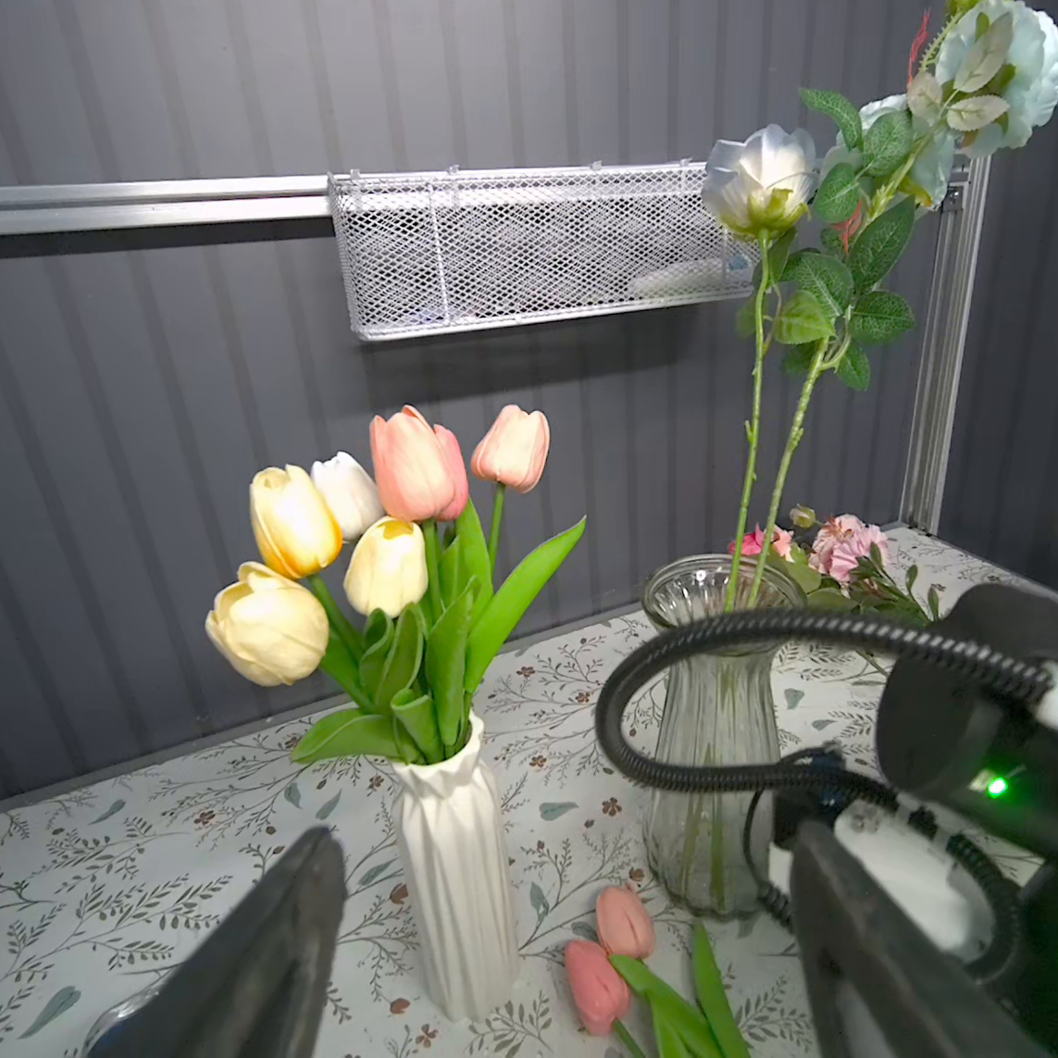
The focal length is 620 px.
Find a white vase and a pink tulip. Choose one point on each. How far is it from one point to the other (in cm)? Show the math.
White vase: pixel (452, 828), depth ≈ 33.1 cm
Pink tulip: pixel (514, 446), depth ≈ 31.9 cm
Gap in the image plane ≈ 19.2 cm
Depth gap = 33.1 − 31.9 = 1.2 cm
Distance = √(gap in the image plane² + depth gap²) = √(19.2² + 1.2²) = 19.2 cm
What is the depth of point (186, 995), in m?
0.063
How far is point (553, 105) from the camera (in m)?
0.576
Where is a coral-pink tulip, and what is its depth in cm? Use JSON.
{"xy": [625, 925], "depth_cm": 37.7}
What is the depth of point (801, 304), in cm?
39.7
